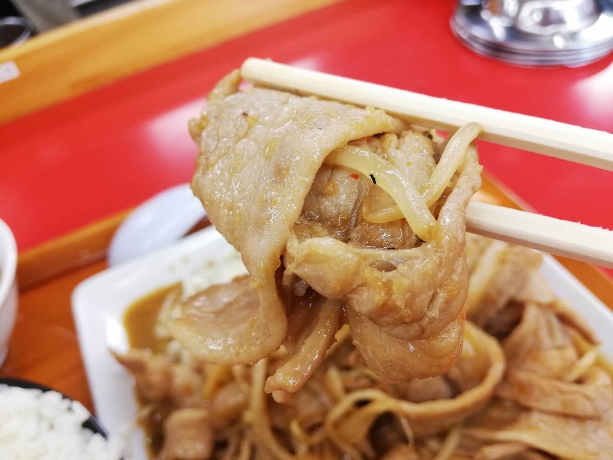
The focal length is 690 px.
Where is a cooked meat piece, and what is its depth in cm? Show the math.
Location: (333, 225)
Edges: (212, 92), (455, 358)
Size in the image = √((455 − 212)² + (358 − 92)²) = 360 px
Actual size ≈ 7.2 cm
Depth = focal length × actual size / size in the image = 690 × 7.2 / 360 = 13.8 cm
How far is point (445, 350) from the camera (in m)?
0.133
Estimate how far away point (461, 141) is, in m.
0.141
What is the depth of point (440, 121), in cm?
15.2
